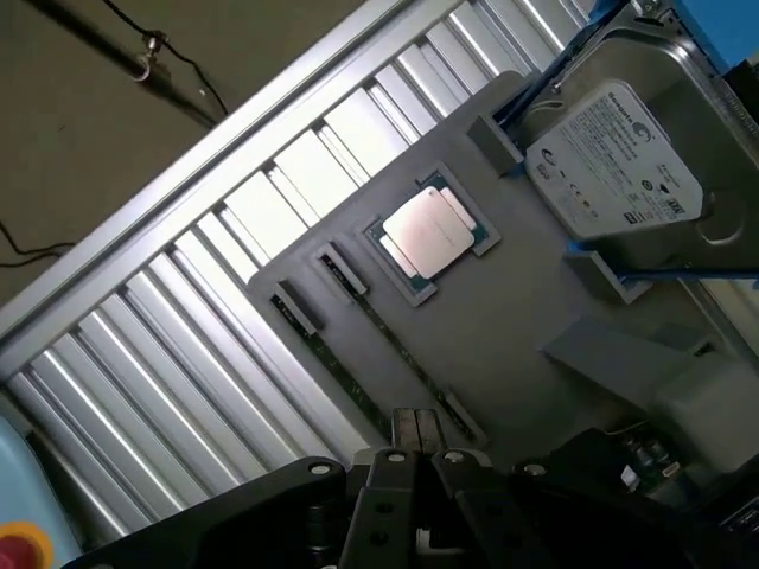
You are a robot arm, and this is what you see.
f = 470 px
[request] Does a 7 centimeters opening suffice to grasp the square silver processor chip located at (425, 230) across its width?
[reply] yep
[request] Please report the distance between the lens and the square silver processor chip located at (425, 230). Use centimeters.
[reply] 26.3
